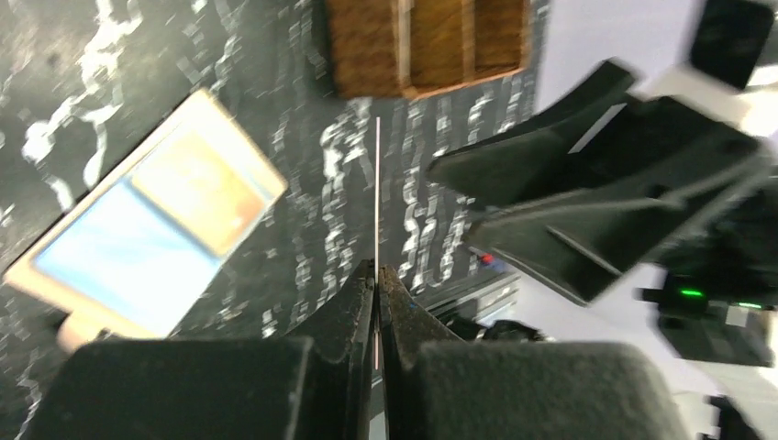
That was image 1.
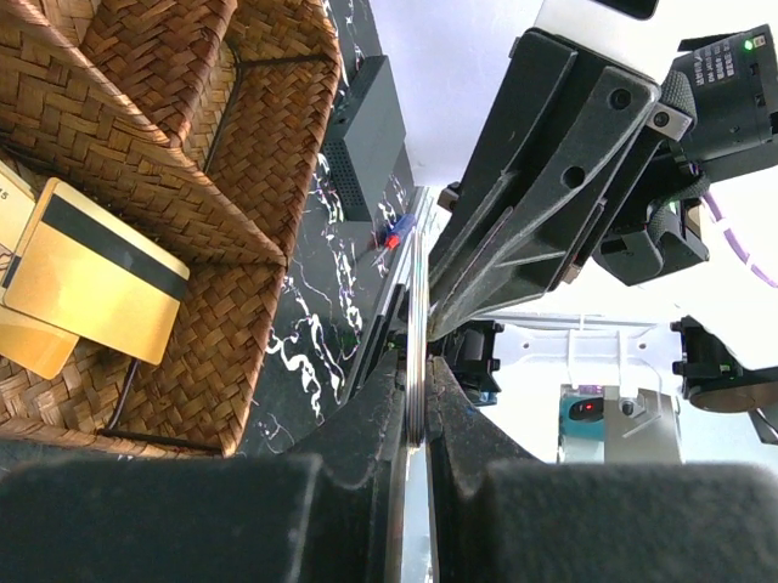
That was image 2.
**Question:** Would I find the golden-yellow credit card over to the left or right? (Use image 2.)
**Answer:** left

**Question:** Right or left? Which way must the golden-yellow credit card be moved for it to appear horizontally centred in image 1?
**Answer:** right

